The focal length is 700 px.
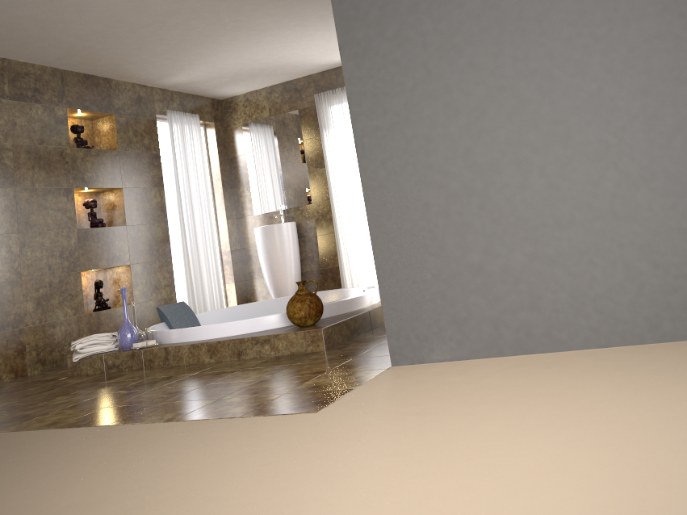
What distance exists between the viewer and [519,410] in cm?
224

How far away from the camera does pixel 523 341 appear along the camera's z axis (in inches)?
120

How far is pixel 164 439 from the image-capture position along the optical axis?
2700 mm

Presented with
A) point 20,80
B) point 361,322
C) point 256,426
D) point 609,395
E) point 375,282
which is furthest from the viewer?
point 375,282

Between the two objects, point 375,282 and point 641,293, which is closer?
point 641,293

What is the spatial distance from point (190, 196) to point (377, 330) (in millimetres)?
3484

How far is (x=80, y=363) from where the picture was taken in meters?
5.02

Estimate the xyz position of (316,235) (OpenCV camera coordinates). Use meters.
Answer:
(-0.30, -0.25, 7.79)

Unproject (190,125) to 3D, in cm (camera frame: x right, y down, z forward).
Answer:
(-169, -143, 756)

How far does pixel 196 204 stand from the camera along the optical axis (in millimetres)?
7544

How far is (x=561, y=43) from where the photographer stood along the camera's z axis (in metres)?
2.85

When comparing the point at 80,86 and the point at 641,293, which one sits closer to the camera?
the point at 641,293

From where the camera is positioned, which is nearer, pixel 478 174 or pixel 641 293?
pixel 641 293

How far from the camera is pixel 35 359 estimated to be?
565 cm

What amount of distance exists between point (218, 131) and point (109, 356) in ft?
12.5

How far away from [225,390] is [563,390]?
1.68m

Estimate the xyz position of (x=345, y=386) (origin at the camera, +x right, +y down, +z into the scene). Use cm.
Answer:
(1, 52, 307)

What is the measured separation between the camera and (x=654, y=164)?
2.76m

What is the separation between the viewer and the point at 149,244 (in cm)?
688

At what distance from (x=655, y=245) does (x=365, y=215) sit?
480 cm

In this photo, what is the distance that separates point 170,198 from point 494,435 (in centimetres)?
675

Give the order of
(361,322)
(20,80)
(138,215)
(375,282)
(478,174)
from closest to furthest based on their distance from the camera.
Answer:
(478,174) → (361,322) → (20,80) → (138,215) → (375,282)

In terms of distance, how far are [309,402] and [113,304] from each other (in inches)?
171
